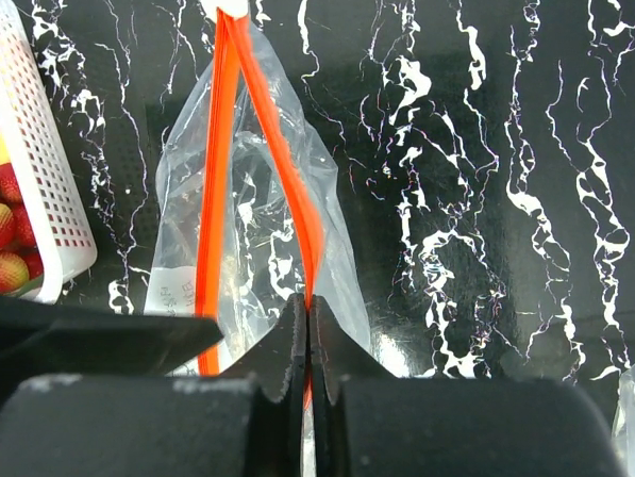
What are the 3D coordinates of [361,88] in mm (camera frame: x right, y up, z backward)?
(38, 131, -369)

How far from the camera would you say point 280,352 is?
0.299 feet

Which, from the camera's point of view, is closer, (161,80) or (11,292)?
(11,292)

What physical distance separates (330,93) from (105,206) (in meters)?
0.244

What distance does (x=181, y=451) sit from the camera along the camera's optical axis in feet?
0.099

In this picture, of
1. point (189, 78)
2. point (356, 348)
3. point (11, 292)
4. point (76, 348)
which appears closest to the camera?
point (356, 348)

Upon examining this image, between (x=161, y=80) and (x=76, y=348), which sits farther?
(x=161, y=80)

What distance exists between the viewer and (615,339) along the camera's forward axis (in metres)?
0.346

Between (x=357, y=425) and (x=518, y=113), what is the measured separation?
0.377 meters

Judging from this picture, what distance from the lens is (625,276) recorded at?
34.3 cm

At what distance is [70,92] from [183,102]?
0.121 metres

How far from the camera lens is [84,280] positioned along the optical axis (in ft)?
1.365

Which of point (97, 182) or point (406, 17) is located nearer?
point (406, 17)

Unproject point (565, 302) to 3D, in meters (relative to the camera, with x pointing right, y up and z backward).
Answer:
(0.210, -0.055, -0.351)

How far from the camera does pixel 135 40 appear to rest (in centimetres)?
39.8

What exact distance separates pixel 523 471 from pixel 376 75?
0.374m

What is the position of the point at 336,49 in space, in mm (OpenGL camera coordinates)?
(17, 166, -370)

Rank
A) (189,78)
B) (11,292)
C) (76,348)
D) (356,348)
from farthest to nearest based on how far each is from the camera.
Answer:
(189,78)
(11,292)
(76,348)
(356,348)

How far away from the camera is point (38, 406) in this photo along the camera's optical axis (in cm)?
3.2

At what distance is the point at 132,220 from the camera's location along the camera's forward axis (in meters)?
0.406

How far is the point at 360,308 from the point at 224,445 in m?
0.352

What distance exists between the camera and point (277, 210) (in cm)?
38.3

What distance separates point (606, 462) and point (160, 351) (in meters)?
0.152
